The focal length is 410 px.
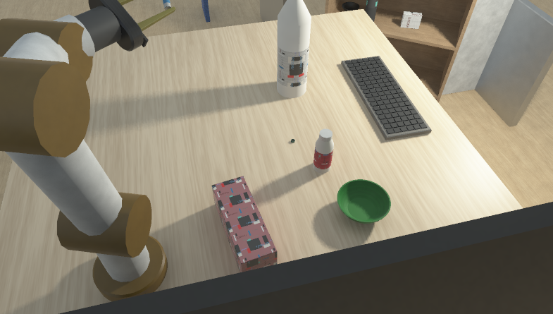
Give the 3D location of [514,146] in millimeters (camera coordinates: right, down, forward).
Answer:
(1300, -58, 2273)

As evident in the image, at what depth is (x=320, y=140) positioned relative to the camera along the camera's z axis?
0.96 metres

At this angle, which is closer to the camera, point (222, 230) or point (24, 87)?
point (24, 87)

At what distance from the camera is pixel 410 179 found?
1.01m

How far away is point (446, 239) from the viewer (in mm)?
322

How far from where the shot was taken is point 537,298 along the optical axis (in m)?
0.48

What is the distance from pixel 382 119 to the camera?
113.1cm

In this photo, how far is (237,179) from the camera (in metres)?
0.92

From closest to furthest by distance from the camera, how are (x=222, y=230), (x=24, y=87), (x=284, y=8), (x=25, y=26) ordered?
(x=24, y=87)
(x=25, y=26)
(x=222, y=230)
(x=284, y=8)

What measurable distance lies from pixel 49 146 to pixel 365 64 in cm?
104.9

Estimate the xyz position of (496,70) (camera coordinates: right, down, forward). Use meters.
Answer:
(1.265, -0.494, 2.394)

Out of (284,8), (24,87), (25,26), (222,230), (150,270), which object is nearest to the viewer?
(24,87)

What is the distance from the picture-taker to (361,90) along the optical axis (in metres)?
1.22

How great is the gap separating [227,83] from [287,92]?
0.19 meters

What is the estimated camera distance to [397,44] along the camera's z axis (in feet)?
7.31

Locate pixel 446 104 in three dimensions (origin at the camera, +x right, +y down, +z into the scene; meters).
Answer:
(1.027, -0.319, 2.513)

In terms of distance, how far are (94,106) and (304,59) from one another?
2.026 feet

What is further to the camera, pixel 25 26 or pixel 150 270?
pixel 150 270

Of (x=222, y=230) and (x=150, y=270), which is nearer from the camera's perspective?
(x=150, y=270)

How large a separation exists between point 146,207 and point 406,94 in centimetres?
82.1

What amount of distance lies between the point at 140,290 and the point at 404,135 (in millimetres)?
743

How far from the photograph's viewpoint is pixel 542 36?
2046mm

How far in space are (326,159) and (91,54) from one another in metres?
0.55
